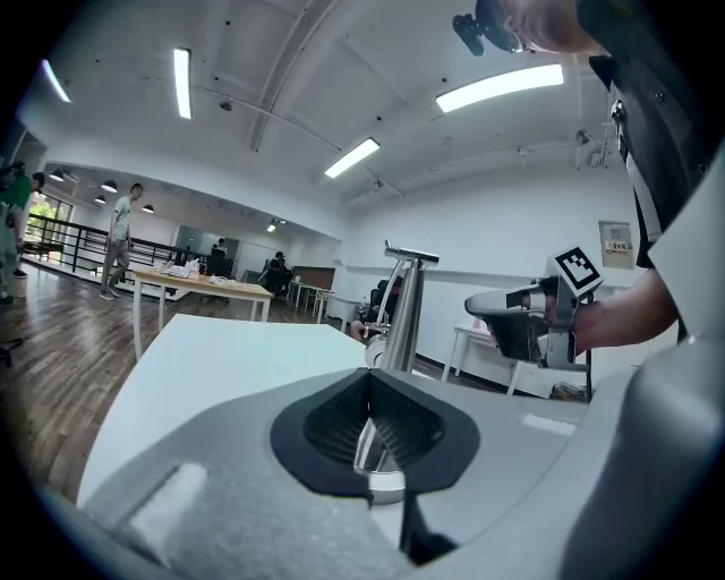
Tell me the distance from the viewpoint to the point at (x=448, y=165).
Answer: 221.1 cm.
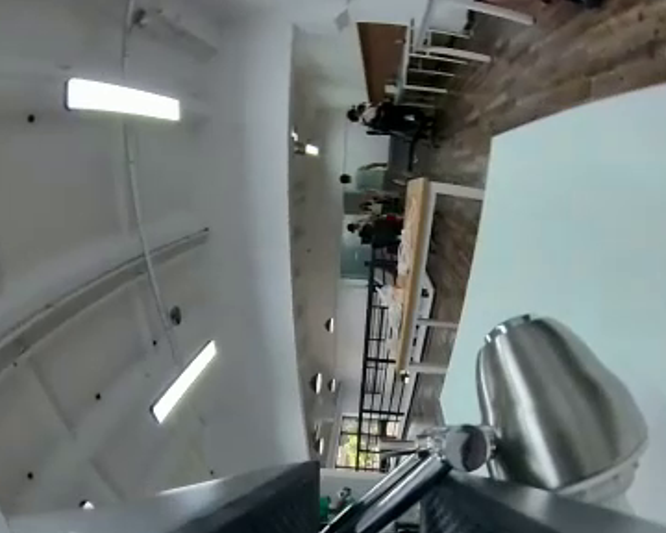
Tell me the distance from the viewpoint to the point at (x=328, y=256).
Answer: 508.3 cm.
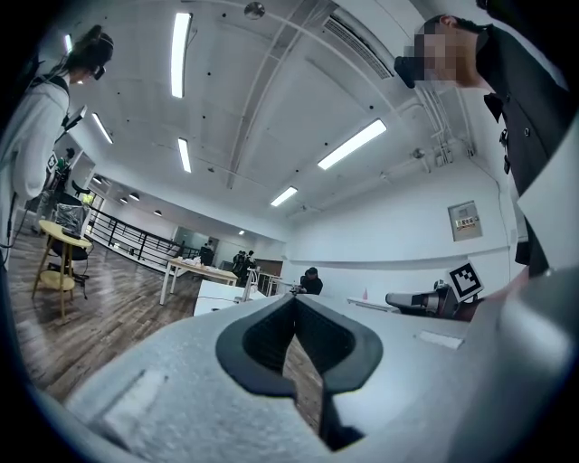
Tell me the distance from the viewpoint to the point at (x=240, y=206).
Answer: 470.2 cm.
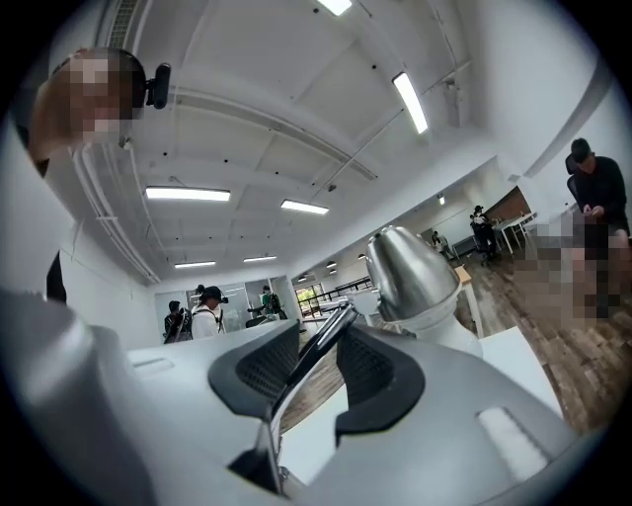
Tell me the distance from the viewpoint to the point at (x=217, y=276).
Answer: 489.7 cm.
